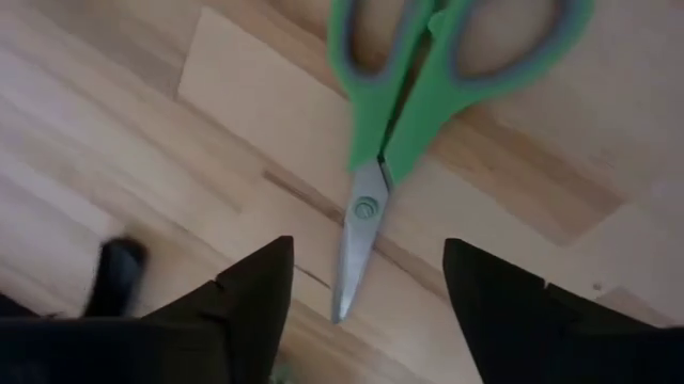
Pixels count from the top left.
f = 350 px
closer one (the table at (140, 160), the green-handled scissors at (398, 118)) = green-handled scissors
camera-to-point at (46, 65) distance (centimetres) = 17
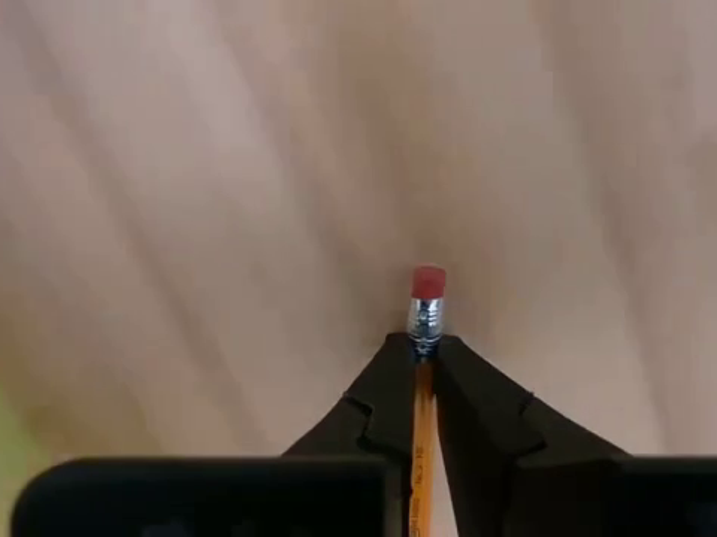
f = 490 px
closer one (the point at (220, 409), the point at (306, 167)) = point at (306, 167)
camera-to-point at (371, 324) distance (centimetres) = 13
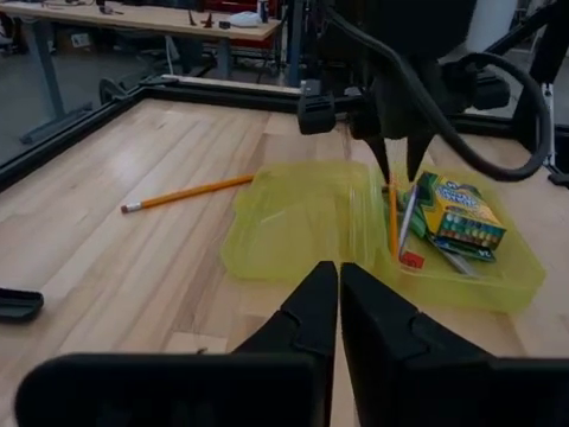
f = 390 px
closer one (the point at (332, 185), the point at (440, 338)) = point at (440, 338)
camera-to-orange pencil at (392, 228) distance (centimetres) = 40
